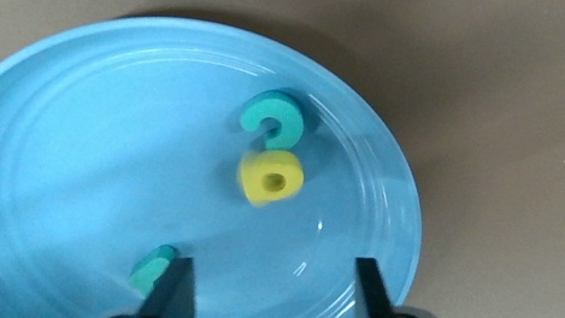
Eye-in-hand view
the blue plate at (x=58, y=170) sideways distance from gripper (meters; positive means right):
-0.09
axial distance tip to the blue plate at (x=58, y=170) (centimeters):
3
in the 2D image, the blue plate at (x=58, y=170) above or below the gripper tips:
above
